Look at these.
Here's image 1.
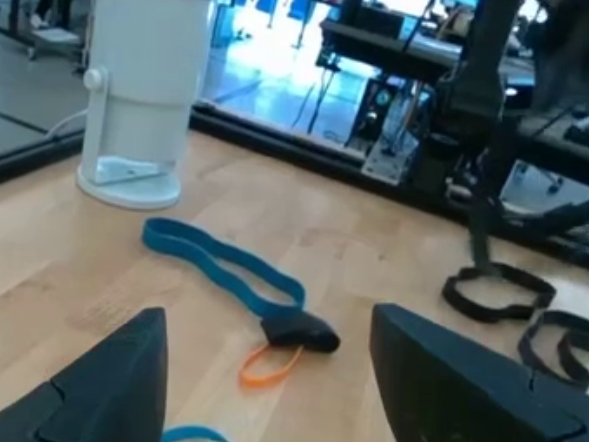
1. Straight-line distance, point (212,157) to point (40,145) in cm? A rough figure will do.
Measured point to point, point (212,157) and point (40,145) are 23 cm apart.
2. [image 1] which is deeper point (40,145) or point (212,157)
From the camera's viewpoint, the farther of point (40,145) and point (212,157) is point (212,157).
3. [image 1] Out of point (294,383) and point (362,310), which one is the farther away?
Measured from the camera, the farther of point (294,383) and point (362,310) is point (362,310).
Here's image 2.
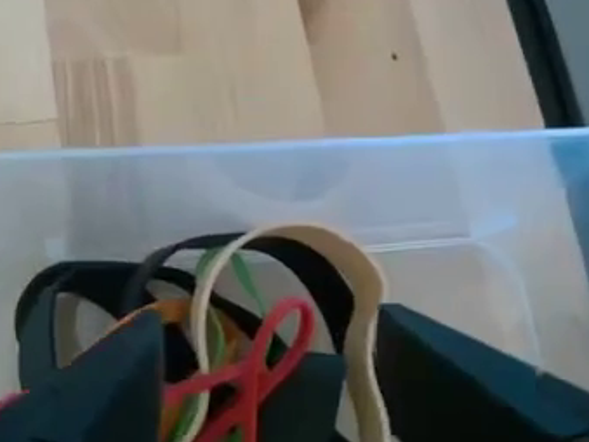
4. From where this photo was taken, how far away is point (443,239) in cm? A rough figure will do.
From where the picture was taken, point (443,239) is about 22 cm away.
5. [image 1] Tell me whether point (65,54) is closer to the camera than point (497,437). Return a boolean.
False
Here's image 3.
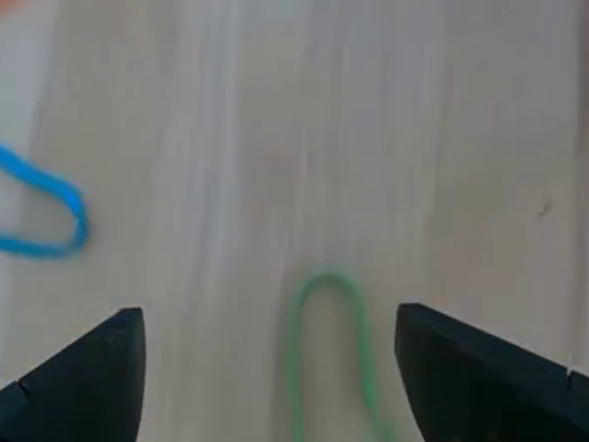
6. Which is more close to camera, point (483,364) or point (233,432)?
The nearer to the camera, of point (483,364) and point (233,432), is point (483,364).
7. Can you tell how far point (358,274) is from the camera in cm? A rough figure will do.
From the viewpoint of this photo, point (358,274) is 20 cm away.
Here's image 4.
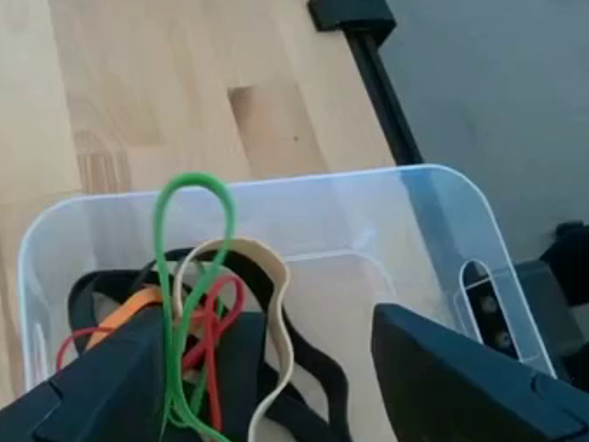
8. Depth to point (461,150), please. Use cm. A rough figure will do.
Point (461,150) lies at roughly 145 cm from the camera.
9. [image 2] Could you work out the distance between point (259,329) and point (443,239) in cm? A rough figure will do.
The segment joining point (259,329) and point (443,239) has a length of 10 cm.
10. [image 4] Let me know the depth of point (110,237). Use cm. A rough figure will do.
Point (110,237) is at a depth of 29 cm.
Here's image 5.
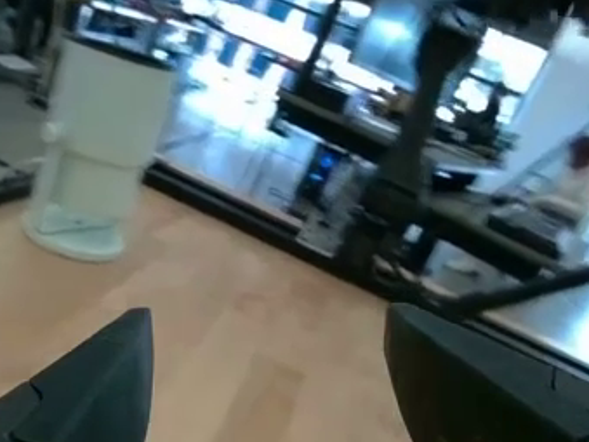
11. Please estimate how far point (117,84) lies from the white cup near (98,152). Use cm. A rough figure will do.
As the crow flies, point (117,84) to the white cup near (98,152) is 6 cm.
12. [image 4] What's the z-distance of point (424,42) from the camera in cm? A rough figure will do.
Point (424,42) appears at a camera distance of 156 cm.
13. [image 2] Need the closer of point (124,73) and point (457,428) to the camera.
Checking point (124,73) against point (457,428), the one with less depth is point (457,428).
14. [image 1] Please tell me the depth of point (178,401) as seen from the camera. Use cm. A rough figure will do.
The image puts point (178,401) at a depth of 32 cm.
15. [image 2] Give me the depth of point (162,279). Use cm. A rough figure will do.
In camera coordinates, point (162,279) has a depth of 15 cm.
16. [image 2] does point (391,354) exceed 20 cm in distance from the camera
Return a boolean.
False
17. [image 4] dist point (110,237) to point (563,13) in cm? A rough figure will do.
In the real scene, point (110,237) and point (563,13) are separated by 184 cm, point to point.
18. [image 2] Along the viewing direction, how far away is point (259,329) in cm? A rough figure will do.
Point (259,329) sits 15 cm from the camera.
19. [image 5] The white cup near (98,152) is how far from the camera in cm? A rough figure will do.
The image puts the white cup near (98,152) at a depth of 48 cm.
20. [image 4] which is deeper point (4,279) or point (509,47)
Of the pair point (4,279) and point (509,47), the one farther out is point (509,47).
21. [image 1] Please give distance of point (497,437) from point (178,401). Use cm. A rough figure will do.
A string stretched from point (497,437) to point (178,401) would measure 27 cm.
